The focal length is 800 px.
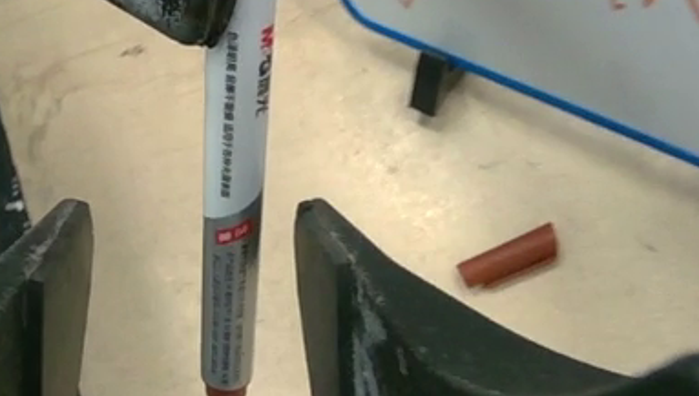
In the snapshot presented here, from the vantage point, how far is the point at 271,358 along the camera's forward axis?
1.195 ft

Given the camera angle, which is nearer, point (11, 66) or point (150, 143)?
point (150, 143)

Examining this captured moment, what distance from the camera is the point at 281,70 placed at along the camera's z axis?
41.2 centimetres

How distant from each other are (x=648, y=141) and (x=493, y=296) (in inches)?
3.42

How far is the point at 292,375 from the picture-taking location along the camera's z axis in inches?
14.15

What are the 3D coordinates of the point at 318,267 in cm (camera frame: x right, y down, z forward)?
(-0.5, 1.0, 12.3)

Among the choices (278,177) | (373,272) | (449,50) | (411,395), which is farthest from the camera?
(278,177)

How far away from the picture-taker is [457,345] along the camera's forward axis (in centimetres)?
8.4

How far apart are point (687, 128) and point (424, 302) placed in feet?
0.832

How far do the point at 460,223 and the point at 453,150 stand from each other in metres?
0.035

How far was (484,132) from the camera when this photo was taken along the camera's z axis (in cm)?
37.4

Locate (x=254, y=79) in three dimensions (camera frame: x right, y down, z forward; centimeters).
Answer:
(-1.4, -1.7, 11.4)

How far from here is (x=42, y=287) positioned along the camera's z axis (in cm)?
10.6

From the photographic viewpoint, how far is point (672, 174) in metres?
0.350

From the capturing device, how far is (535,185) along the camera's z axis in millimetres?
362

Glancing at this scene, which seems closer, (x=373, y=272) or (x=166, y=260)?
(x=373, y=272)

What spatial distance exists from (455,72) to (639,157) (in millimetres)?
83

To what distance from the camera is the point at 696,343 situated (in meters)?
0.329

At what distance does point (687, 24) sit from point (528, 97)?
0.097 meters

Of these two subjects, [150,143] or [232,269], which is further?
[150,143]

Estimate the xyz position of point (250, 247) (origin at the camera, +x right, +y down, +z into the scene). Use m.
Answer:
(-0.017, 0.008, 0.134)

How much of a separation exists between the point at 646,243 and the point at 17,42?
0.365 meters

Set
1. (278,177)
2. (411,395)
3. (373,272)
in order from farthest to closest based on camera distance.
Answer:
(278,177) > (373,272) > (411,395)
